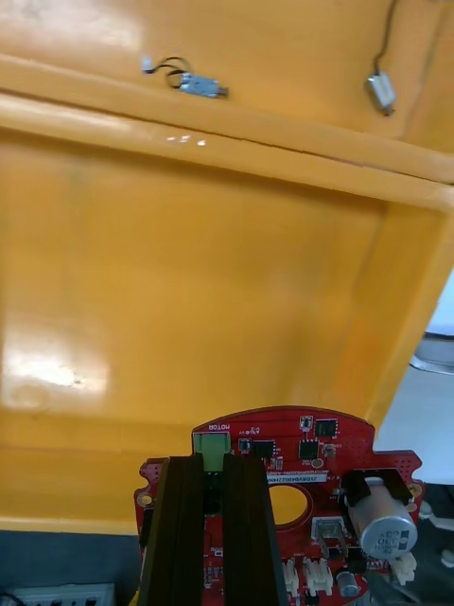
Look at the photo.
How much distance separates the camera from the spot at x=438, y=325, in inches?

12.5 in

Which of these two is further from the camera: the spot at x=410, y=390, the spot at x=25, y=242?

the spot at x=410, y=390

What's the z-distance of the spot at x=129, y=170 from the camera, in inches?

9.8 in

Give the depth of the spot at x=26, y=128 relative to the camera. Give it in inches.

7.1 in

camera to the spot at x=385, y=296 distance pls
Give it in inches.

10.4 in

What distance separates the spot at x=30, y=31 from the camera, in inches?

8.5 in

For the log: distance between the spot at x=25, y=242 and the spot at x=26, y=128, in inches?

4.0 in

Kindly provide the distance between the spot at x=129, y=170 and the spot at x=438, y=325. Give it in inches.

11.1 in

